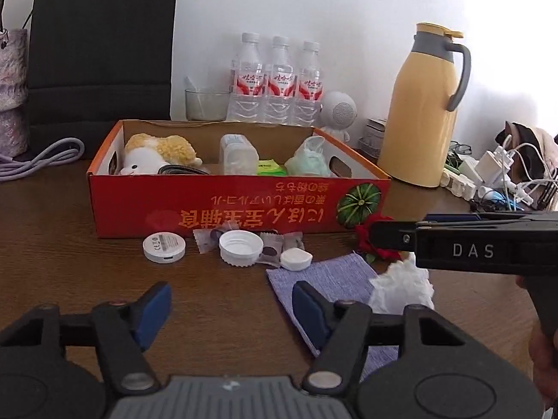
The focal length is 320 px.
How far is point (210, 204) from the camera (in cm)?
31.1
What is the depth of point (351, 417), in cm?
4.8
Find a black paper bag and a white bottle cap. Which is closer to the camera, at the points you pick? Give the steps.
Black paper bag: pixel (101, 38), depth ≈ 43.2 cm
White bottle cap: pixel (165, 247), depth ≈ 29.5 cm
Comparison: 29.5 < 43.2
Closer: white bottle cap
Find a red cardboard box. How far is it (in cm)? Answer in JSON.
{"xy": [129, 204], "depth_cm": 29.4}
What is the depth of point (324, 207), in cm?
34.0
